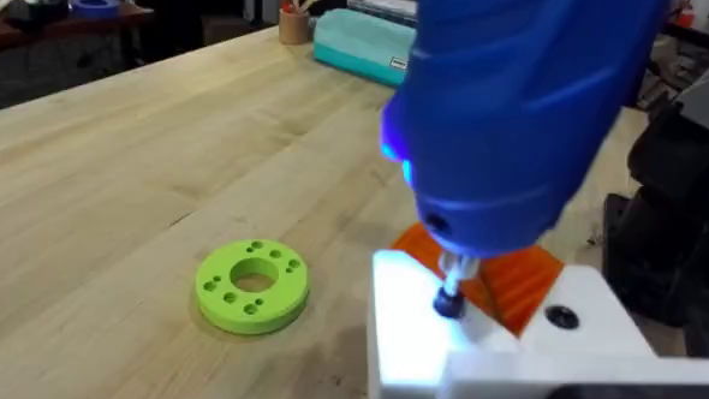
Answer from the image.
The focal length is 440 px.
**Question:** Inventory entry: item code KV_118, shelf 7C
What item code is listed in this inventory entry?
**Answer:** KV_118

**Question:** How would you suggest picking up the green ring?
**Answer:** Grip it by its outer edge.

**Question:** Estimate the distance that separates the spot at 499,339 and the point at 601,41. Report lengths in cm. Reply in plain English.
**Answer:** roughly 6.1 centimeters

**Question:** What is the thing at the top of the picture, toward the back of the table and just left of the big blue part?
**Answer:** A teal zippered pouch or case

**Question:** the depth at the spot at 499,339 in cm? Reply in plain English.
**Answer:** It's 9.3 centimeters away.

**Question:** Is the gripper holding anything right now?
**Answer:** No, it doesn't appear to be holding anything.

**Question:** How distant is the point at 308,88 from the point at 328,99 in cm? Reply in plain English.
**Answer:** roughly 4.5 centimeters

